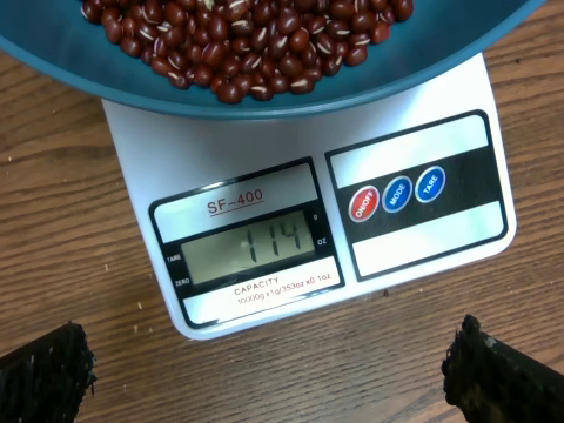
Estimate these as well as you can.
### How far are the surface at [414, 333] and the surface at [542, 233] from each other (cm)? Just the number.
7.7

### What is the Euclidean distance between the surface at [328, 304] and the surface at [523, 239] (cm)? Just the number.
9.9

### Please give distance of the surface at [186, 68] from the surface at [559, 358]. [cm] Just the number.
21.0

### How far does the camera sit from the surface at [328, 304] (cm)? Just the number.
16.3

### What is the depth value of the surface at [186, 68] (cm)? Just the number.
12.3

